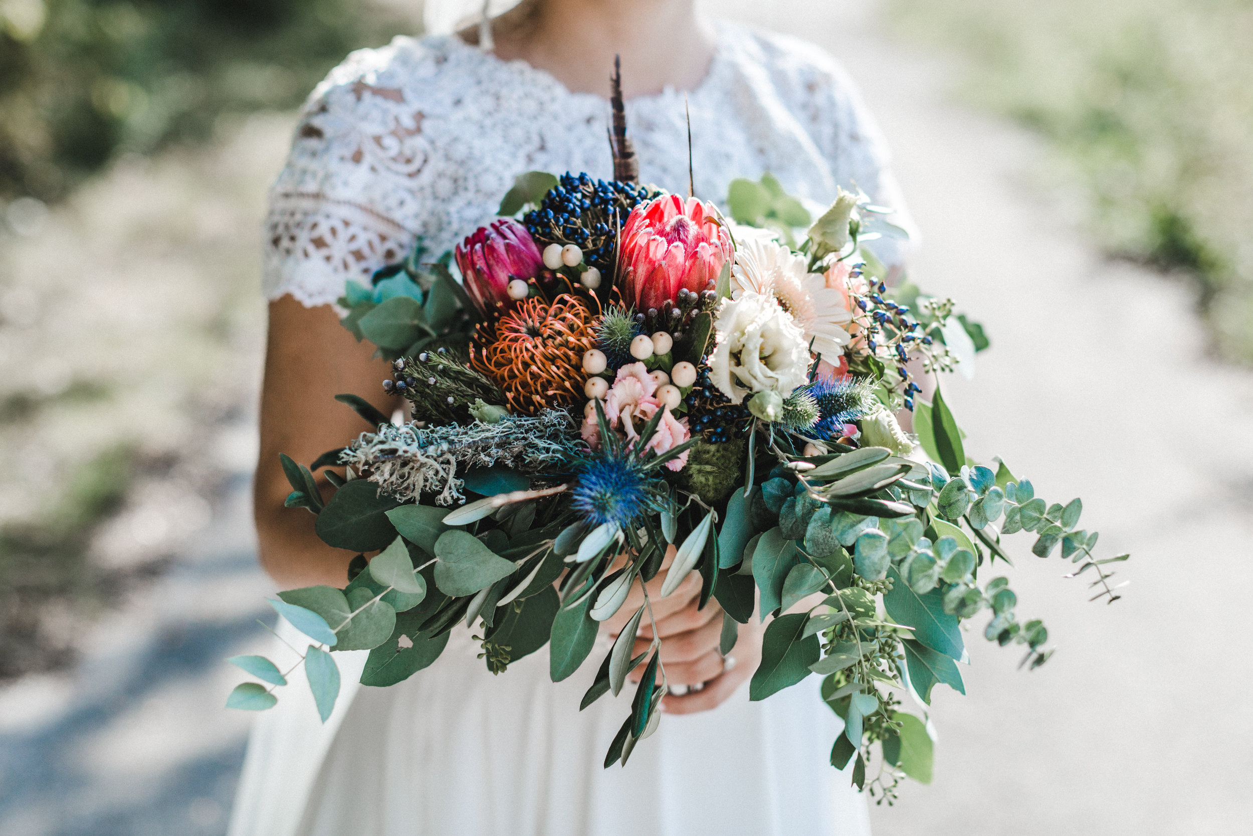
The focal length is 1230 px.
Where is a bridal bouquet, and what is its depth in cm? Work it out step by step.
Pixel: (673, 454)
Edge pixels: (284, 460), (1080, 504)
Size in the image = √((1080 − 284)² + (504 − 460)²) = 797 px
Physical size ≈ 46.4 cm
Distance = focal length × physical size / size in the image = 1230 × 46.4 / 797 = 71.6 cm
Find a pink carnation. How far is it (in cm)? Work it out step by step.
Pixel: (638, 411)
Edge pixels: (609, 392), (687, 454)
Size in the image = √((687 − 609)² + (454 − 392)²) = 100 px
Physical size ≈ 5.7 cm
Distance = focal length × physical size / size in the image = 1230 × 5.7 / 100 = 70.1 cm
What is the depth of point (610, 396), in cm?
70.1
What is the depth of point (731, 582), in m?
0.73
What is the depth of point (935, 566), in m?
0.64
